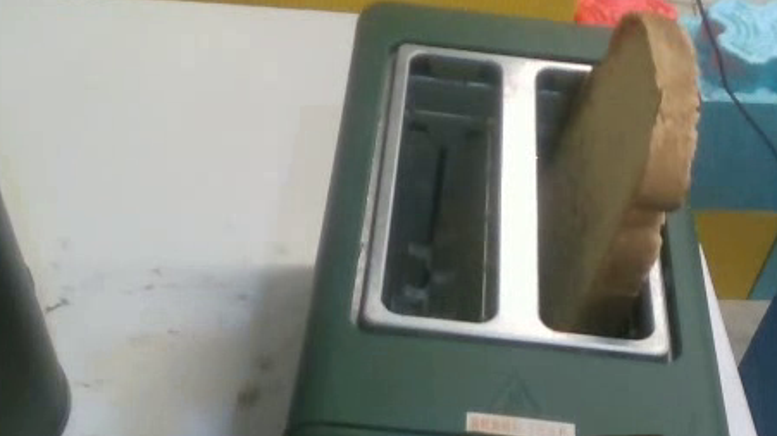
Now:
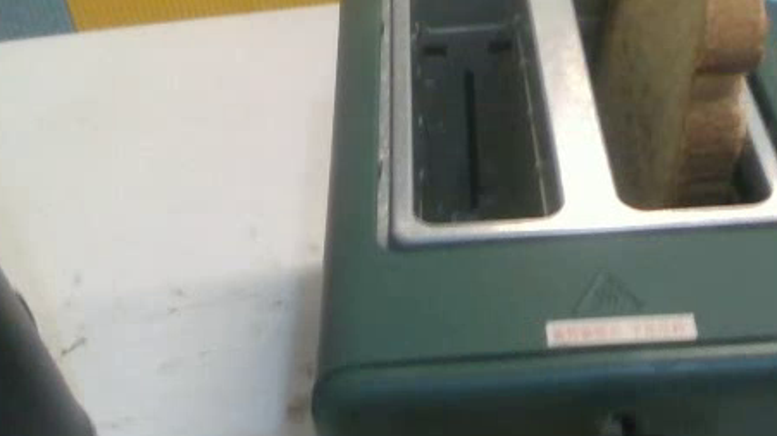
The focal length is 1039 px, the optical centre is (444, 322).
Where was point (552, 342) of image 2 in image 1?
[469, 428]
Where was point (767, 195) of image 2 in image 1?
[650, 333]
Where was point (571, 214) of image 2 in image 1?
[501, 322]
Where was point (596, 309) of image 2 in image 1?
[507, 407]
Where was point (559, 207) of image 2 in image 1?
[493, 315]
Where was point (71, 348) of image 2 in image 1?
[54, 307]
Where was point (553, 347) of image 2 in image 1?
[470, 432]
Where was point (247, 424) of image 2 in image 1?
[202, 403]
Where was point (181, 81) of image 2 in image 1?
[181, 64]
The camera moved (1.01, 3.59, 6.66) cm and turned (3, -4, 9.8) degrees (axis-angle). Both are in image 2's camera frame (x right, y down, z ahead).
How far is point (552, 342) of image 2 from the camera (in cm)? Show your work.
Match in image 1: (469, 428)
Lens distortion: small
Without the rotation = (469, 428) rotated by (-3, 4, -9.8) degrees = (564, 472)
Disparity in y = 472 - 342 = 130 px
Pixels from centre = 472 - 322 = 150 px
Depth = (focal length · move down - pixels from centre · move ahead) / disparity = (1039 · 3.59 - 150 · 6.66) / 130 = (3730.01 - 999) / 130 = 2731.01 / 130 = 21.0 cm
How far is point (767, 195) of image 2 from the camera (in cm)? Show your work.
Match in image 1: (650, 333)
Lens distortion: small
Without the rotation = (650, 333) rotated by (-3, 4, -9.8) degrees = (730, 346)
Disparity in y = 346 - 195 = 151 px
Pixels from centre = 346 - 322 = 24 px
Depth = (focal length · move down - pixels from centre · move ahead) / disparity = (1039 · 3.59 - 24 · 6.66) / 151 = (3730.01 - 159.84) / 151 = 3570.17 / 151 = 23.6 cm
